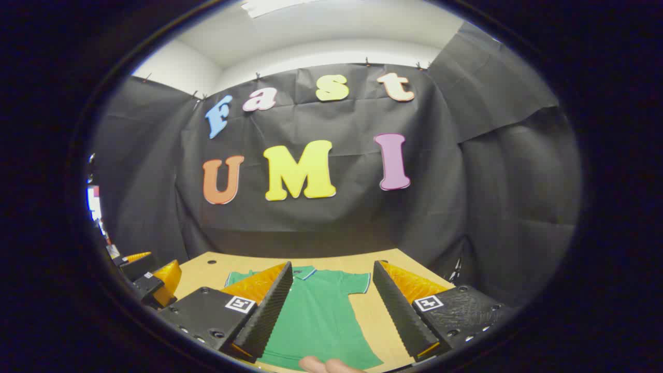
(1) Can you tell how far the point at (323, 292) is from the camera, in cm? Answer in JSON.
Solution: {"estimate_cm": 45.9}
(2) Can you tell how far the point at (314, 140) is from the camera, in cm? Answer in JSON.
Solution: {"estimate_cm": 79.4}
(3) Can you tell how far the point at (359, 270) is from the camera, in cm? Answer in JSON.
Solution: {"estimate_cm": 62.5}
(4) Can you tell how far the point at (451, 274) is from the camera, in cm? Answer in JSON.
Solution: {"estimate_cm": 70.4}
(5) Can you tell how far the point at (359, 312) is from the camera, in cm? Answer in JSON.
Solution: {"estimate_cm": 35.2}
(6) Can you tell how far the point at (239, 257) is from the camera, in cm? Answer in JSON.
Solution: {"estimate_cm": 72.5}
